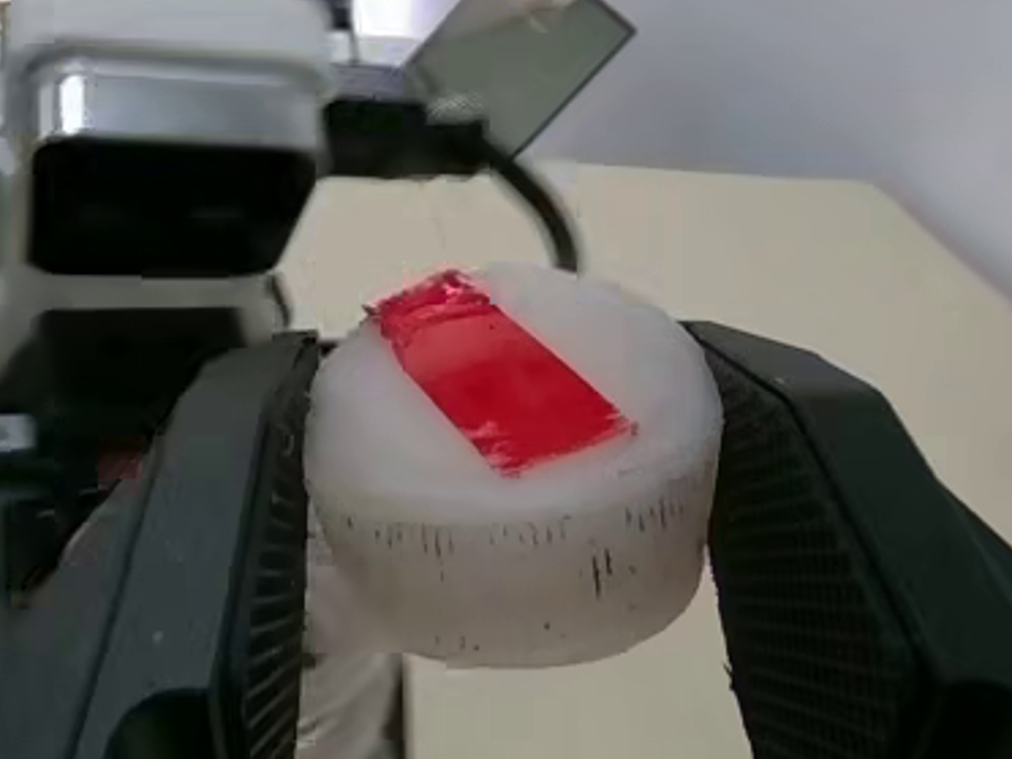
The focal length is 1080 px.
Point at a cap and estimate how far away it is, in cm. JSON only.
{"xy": [512, 466], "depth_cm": 8.3}
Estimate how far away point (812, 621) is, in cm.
7.1
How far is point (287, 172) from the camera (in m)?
0.154
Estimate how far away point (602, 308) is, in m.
0.096
